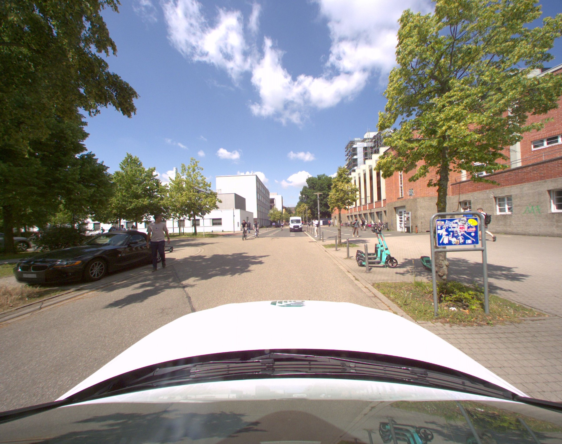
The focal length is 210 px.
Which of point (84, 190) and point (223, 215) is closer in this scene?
point (84, 190)

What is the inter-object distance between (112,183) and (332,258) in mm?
15044

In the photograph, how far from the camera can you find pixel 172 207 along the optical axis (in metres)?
25.0

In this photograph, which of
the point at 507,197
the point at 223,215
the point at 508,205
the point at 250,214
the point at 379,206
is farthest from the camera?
the point at 250,214

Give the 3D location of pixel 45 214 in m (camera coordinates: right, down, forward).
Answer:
(-29.01, -0.71, 25.51)

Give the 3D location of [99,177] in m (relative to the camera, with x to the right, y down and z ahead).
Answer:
(-11.24, -2.61, 12.75)

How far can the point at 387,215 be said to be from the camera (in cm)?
2395

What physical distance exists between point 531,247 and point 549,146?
1079 cm

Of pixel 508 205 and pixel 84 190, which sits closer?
pixel 84 190

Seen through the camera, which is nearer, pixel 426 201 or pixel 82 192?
pixel 82 192

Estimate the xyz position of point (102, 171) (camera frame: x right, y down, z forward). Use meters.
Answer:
(-11.20, -2.99, 12.88)

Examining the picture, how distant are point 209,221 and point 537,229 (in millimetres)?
43645

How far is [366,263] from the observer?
6.21 meters

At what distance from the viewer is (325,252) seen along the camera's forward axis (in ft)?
33.9

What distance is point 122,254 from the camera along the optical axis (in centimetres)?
645

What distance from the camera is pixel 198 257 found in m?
9.24

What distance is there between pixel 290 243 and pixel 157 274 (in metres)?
9.78

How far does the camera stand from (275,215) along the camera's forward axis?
62.8 meters

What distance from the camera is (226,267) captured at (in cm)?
716

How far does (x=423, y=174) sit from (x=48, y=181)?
17.1 m

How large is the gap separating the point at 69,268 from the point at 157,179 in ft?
79.7

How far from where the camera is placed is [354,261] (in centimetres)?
766

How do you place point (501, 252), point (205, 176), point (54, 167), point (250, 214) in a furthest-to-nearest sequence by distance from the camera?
point (250, 214)
point (205, 176)
point (54, 167)
point (501, 252)
